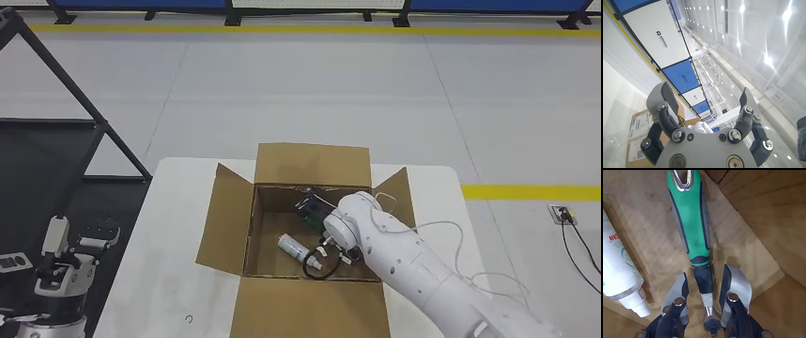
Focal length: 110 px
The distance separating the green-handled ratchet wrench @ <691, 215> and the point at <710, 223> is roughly 3 centimetres.
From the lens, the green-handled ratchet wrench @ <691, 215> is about 10 centimetres away.
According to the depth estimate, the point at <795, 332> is 10 centimetres from the camera.
